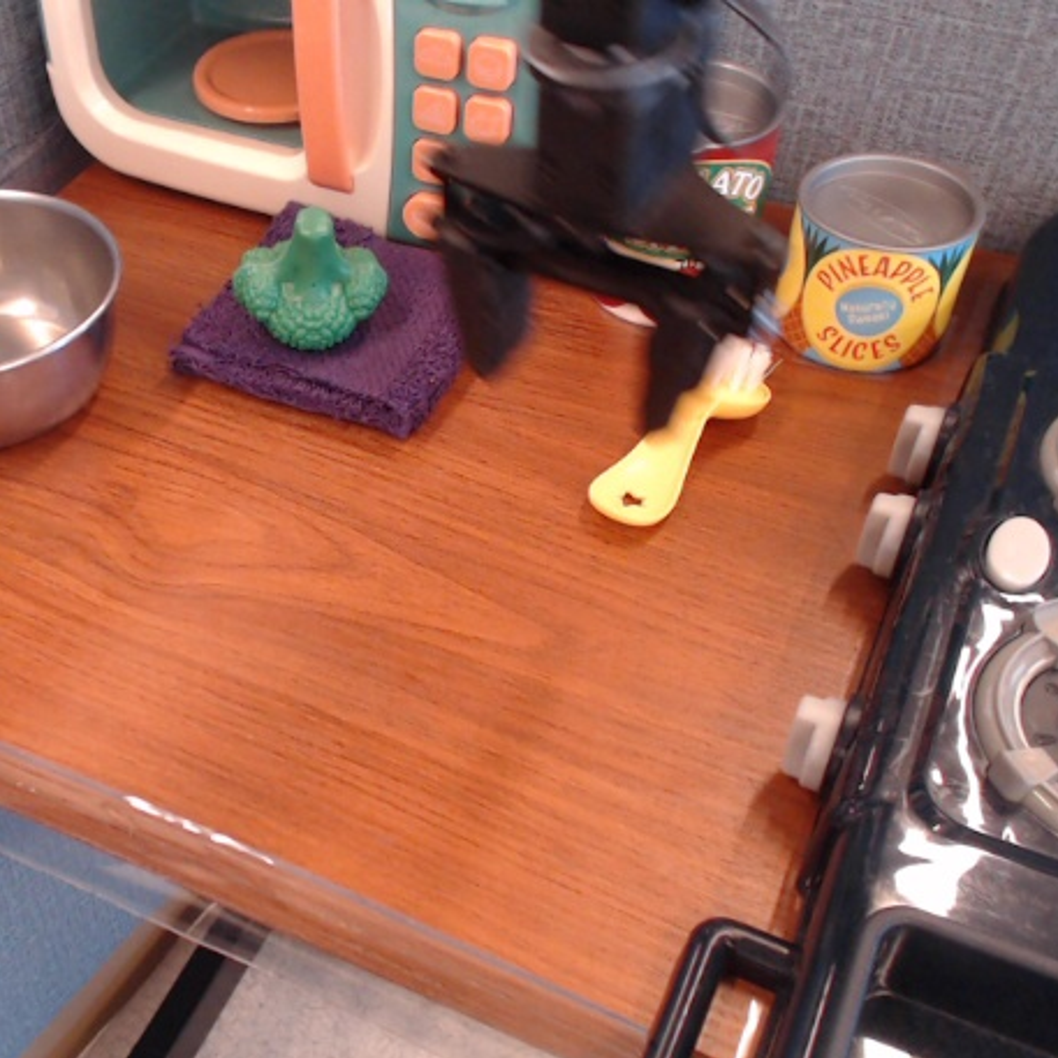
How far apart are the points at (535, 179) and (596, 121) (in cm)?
2.6
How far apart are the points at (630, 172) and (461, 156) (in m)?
0.055
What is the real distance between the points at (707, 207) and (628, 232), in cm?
2.2
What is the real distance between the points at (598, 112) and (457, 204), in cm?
6.2
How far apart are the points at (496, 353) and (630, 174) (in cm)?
8.2
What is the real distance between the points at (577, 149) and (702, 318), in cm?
5.3
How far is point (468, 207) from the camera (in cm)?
38.6
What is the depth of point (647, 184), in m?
0.358
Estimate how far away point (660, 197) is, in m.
0.362
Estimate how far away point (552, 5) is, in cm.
32.2
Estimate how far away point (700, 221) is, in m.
0.354
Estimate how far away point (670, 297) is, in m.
0.358
